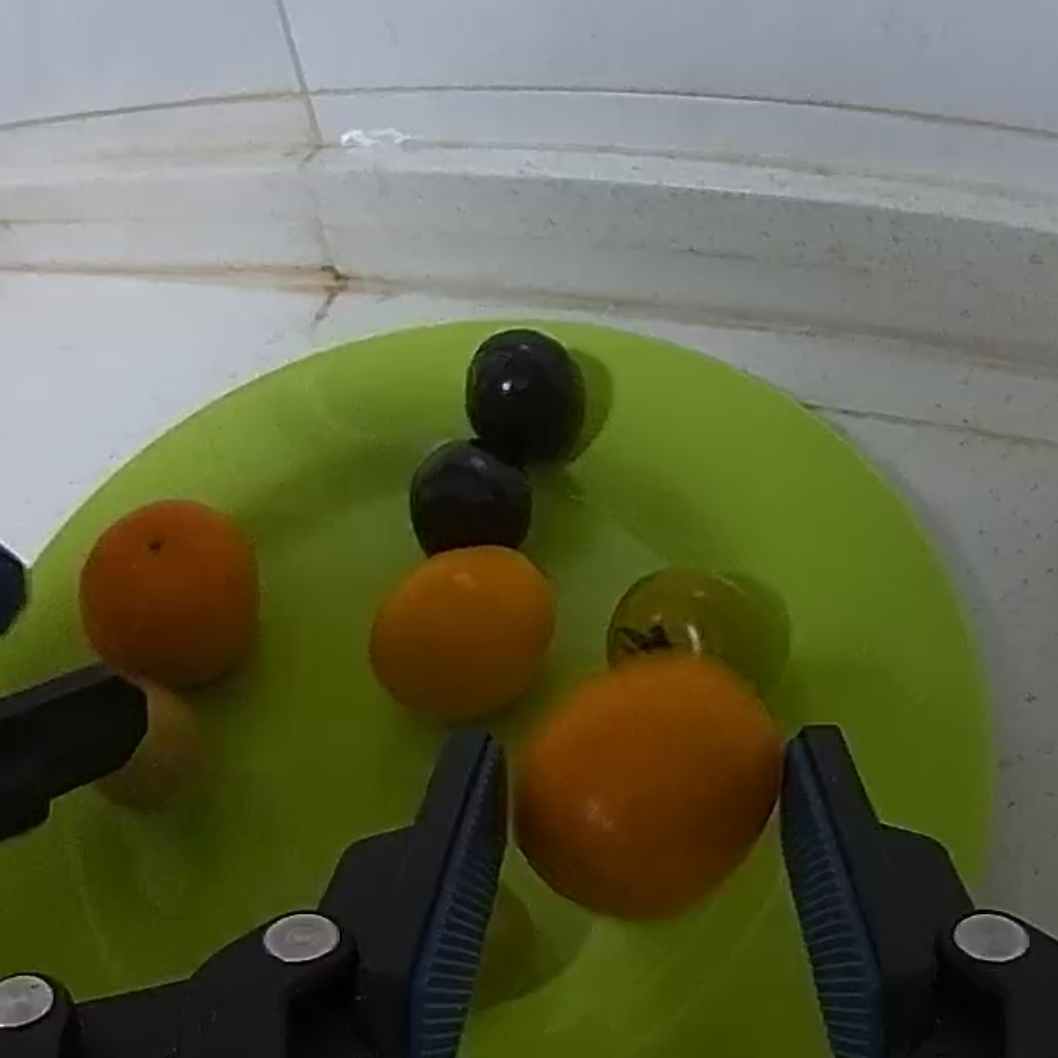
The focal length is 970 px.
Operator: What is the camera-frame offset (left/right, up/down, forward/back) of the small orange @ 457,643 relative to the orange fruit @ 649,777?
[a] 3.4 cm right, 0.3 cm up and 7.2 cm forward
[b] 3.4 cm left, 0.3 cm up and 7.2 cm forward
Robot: b
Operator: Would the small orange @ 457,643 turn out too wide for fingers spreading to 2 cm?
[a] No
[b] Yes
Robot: b
